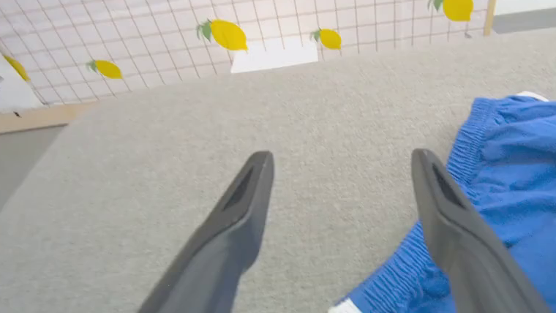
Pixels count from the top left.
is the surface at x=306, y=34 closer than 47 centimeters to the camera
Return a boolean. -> False
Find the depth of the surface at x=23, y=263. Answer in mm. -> 308 millimeters
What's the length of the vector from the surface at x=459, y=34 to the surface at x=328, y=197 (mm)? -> 835 millimeters
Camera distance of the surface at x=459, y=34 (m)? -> 0.879 meters
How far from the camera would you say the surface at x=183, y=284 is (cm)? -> 7.0 centimeters
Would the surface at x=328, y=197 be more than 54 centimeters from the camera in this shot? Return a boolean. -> False
